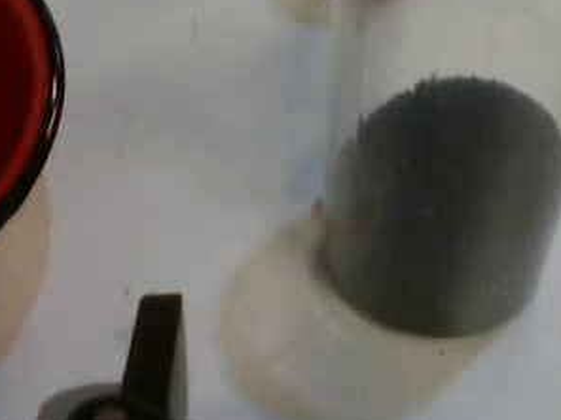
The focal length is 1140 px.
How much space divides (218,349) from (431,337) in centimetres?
5.9

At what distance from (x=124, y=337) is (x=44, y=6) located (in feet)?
0.320

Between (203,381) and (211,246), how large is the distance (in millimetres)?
44

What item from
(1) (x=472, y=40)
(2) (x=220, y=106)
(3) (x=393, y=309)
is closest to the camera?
(1) (x=472, y=40)

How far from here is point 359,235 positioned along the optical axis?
30.0cm

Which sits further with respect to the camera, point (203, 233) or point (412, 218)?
point (203, 233)

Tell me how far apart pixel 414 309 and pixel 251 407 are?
0.051m

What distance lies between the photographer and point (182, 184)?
358 millimetres

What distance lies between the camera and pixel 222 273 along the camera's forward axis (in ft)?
1.112

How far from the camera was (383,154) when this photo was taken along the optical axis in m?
0.268

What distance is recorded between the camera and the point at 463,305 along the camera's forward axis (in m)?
0.311

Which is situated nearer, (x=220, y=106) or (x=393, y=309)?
(x=393, y=309)

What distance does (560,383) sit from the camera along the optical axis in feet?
1.043

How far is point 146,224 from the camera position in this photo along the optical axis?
1.146 feet

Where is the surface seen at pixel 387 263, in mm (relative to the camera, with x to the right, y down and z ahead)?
(28, 14, 302)

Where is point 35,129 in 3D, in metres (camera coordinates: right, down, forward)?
(-0.065, -0.021, 0.300)

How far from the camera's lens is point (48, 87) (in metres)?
0.306
